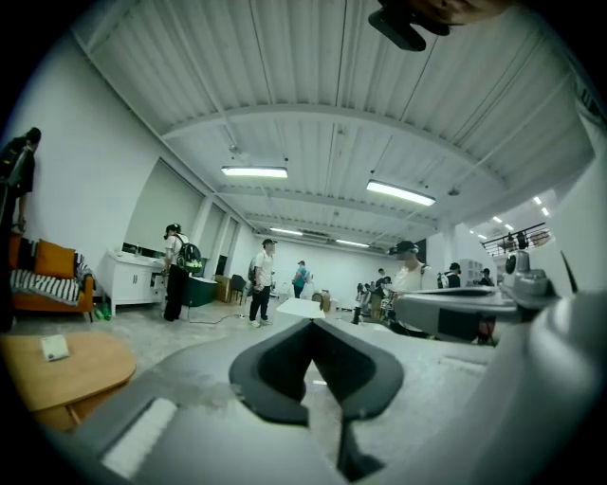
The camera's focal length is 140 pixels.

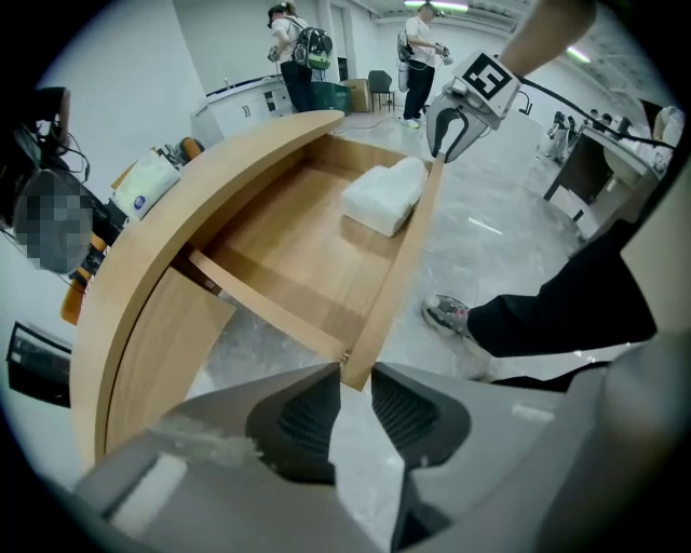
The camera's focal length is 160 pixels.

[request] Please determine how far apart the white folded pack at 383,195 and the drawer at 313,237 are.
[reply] Roughly 0.11 meters in a straight line.
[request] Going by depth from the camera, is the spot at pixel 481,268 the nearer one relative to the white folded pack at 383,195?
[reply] no
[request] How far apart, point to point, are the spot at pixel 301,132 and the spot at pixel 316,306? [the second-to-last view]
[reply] 2.93 meters
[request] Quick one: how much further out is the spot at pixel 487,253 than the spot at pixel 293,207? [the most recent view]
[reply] The spot at pixel 487,253 sits 0.33 meters further back.
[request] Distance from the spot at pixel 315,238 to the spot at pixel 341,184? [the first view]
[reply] It comes to 2.53 meters.
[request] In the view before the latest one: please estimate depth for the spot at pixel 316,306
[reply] It's about 2.69 meters away.
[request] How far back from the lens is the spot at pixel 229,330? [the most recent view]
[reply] 0.51 meters from the camera.
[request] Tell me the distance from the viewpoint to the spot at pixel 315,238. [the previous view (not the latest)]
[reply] It's roughly 4.89 meters from the lens.
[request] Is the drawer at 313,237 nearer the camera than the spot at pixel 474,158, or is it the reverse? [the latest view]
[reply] It looks like the drawer at 313,237 is nearer.
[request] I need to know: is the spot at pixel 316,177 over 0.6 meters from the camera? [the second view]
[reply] no
